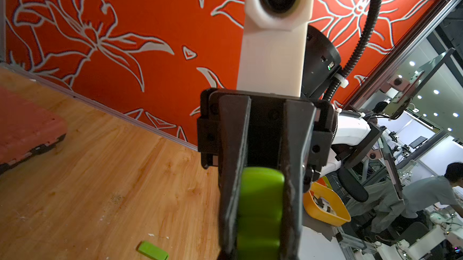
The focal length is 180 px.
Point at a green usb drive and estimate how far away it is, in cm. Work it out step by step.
Location: (147, 249)
Edges: (139, 244), (166, 259)
Apparent size = sqrt((166 - 139)**2 + (259 - 244)**2) = 31 px
True size ~ 5.9 cm
Distance = focal length * true size / apparent size = 180 * 5.9 / 31 = 34.3 cm
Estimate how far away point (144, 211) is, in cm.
40.1
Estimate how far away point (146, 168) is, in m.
0.481
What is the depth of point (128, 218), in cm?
37.7
